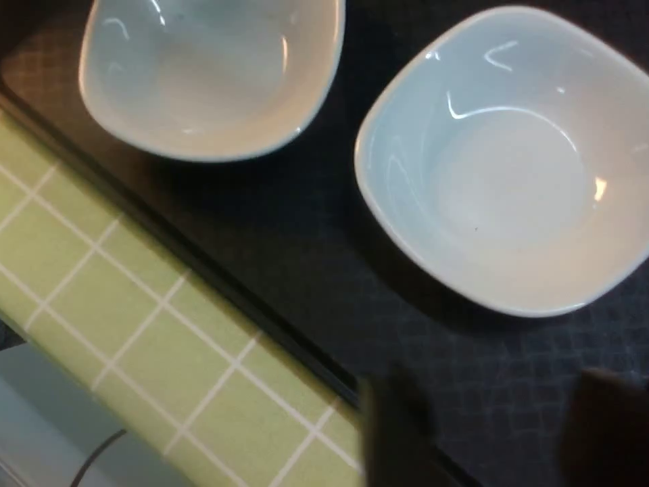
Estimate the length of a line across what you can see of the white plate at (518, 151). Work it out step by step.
True size ≈ 12.9 cm
Opposite edges: (407, 65), (642, 261)
Size in the image = √((642 − 407)² + (261 − 65)²) = 306 px
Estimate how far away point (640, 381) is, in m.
0.262
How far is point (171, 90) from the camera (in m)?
0.322
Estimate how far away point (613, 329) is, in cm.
26.9
